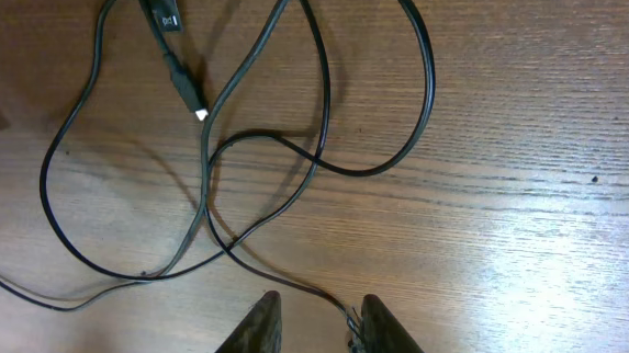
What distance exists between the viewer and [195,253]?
281 mm

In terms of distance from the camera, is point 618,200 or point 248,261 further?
point 248,261

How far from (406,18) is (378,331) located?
145 mm

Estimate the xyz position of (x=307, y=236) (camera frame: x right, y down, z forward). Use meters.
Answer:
(-0.004, 0.041, 0.245)

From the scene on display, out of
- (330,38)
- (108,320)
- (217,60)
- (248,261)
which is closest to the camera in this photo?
(330,38)

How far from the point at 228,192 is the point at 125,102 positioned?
8.5 cm

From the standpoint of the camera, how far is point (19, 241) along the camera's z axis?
329mm

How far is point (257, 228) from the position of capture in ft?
0.830

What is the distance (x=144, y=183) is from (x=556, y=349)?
315 mm

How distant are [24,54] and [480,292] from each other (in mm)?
331

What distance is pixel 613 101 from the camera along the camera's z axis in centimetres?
16.1

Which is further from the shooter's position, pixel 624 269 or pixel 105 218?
pixel 105 218

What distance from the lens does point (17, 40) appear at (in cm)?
22.2

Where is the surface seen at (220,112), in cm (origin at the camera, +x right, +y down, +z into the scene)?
(-5.6, -3.8, 21.4)

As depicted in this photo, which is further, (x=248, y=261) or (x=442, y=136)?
(x=248, y=261)

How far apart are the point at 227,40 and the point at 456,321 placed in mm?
239

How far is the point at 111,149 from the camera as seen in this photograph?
24.8 centimetres

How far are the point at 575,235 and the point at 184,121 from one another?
9.48 inches

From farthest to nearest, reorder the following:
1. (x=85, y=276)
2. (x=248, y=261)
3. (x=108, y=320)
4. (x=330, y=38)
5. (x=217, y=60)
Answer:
(x=108, y=320) > (x=85, y=276) > (x=248, y=261) > (x=217, y=60) > (x=330, y=38)

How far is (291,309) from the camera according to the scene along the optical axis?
0.288 meters

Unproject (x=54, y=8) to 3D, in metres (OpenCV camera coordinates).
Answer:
(-0.148, -0.096, 0.206)

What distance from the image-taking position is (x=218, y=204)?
0.250 m

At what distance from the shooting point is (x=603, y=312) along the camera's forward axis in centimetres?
21.9
